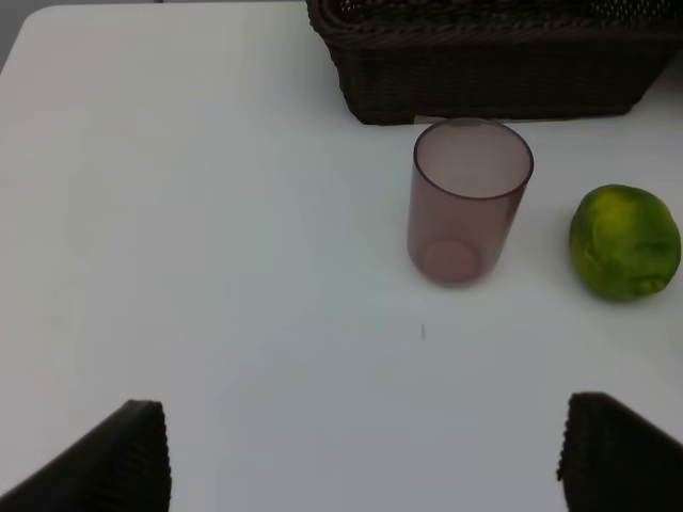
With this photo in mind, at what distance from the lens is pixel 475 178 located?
395 millimetres

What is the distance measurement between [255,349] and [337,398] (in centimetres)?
6.2

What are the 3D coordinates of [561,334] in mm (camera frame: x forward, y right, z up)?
(418, 138, -48)

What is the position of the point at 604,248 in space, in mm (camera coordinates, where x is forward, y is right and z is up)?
(403, 160, 7)

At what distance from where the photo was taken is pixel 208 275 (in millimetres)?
441

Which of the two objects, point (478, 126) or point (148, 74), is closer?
point (478, 126)

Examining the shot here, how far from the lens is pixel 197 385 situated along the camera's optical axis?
0.392m

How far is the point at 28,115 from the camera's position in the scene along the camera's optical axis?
0.534m

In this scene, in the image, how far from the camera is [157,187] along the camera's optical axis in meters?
0.490

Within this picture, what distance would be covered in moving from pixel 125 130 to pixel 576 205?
1.175 ft

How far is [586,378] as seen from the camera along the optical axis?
39.9 cm

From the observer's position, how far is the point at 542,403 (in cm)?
38.8

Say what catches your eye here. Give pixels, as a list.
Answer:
- cup (466, 196)

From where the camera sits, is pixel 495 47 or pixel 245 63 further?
pixel 245 63

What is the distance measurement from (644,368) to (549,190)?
153mm

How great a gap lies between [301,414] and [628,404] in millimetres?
194

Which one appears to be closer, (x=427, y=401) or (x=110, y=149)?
(x=427, y=401)

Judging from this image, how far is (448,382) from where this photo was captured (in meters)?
0.396
